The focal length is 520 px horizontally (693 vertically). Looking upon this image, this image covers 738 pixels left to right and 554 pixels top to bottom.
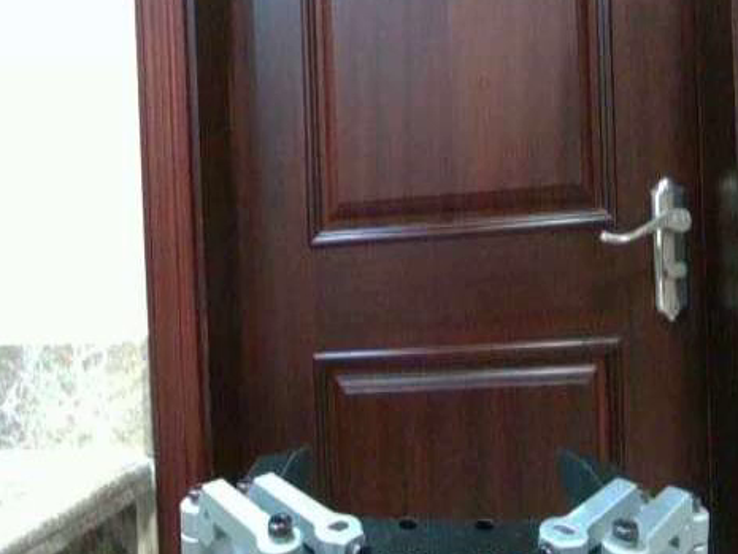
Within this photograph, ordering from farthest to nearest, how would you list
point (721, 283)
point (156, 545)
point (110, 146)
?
point (110, 146)
point (156, 545)
point (721, 283)

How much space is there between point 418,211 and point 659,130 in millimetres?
337

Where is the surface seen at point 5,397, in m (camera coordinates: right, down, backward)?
(-0.482, 0.121, -0.716)

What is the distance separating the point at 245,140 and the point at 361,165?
175 mm

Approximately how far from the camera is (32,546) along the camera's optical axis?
0.489 metres

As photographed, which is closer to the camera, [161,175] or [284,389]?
[161,175]

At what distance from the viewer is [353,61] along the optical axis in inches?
29.47

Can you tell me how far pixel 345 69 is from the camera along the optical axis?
751mm

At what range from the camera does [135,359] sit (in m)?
0.687

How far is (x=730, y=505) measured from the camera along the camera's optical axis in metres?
0.593

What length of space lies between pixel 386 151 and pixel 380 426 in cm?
29.4

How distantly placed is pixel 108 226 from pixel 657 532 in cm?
73.6

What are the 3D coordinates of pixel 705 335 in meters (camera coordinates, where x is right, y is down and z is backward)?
(0.443, 0.058, -0.645)

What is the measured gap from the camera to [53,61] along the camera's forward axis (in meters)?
0.747

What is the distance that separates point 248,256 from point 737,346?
650 millimetres

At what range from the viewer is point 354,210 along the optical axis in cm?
74.7

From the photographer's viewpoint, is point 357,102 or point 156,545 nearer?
point 156,545

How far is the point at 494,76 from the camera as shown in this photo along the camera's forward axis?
28.13 inches

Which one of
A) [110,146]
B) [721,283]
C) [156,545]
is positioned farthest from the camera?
[110,146]

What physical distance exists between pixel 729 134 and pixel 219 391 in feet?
2.265

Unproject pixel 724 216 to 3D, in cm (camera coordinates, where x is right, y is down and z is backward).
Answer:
(43.9, -5.6, -60.5)

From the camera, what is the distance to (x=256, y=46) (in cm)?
77.3
